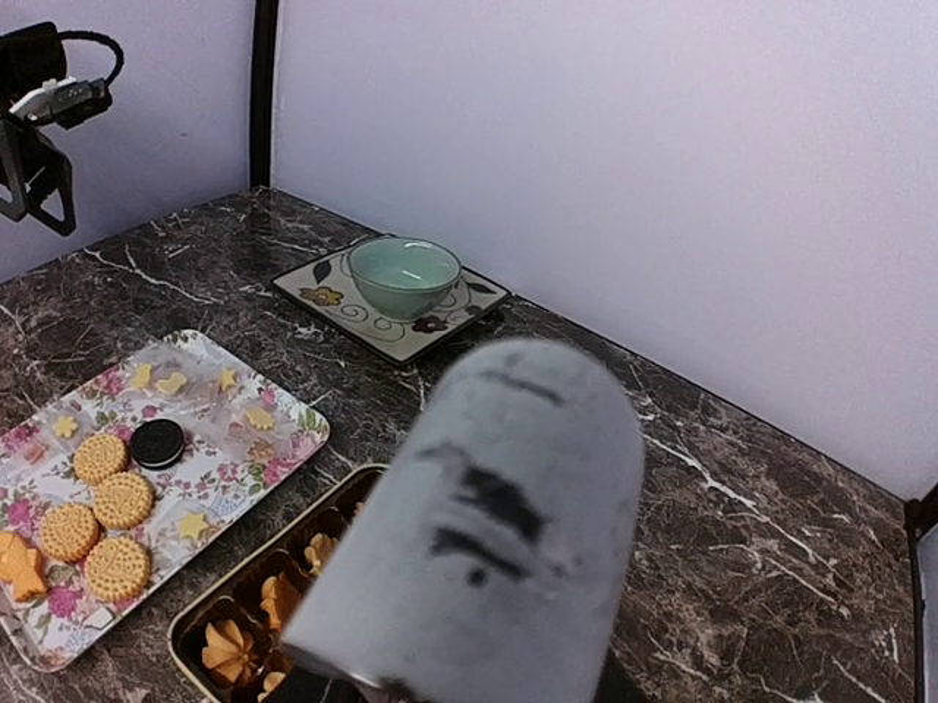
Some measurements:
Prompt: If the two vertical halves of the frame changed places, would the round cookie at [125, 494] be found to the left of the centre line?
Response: No.

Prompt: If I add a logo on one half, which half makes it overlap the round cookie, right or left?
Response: Left.

